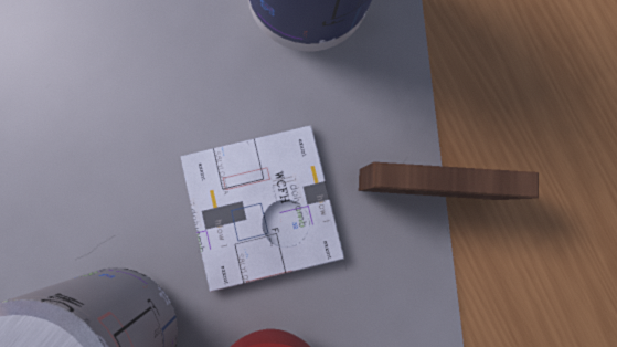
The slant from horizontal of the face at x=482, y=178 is 0 deg.
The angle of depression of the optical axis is 85 deg.
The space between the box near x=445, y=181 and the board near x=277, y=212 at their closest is 0.7 in.
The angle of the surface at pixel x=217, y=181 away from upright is 90 deg.
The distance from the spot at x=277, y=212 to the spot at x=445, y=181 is 3.6 in.
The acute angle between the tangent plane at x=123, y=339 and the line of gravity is 0 deg.
